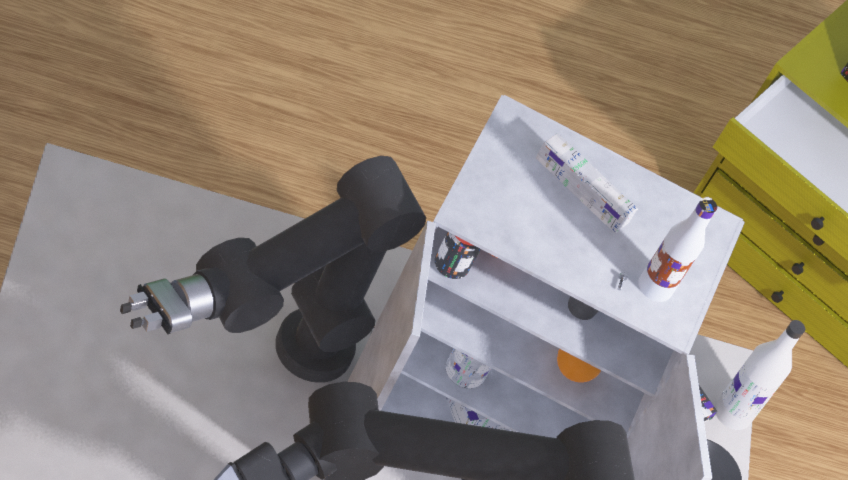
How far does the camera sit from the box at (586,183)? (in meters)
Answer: 3.96
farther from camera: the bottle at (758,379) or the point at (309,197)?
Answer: point at (309,197)
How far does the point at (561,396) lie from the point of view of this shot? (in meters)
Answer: 4.09
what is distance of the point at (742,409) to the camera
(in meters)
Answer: 4.46
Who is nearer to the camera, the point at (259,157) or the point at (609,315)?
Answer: point at (609,315)
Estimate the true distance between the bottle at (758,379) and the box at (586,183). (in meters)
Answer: 0.64
